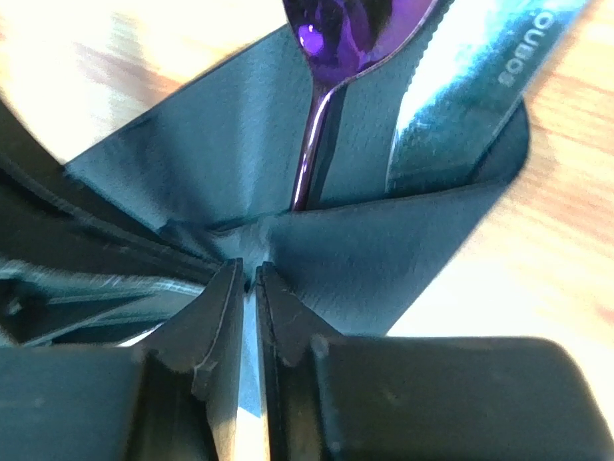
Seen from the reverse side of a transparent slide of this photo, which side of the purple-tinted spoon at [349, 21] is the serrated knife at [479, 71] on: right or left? Left.
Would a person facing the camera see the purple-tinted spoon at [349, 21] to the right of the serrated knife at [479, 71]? Yes.
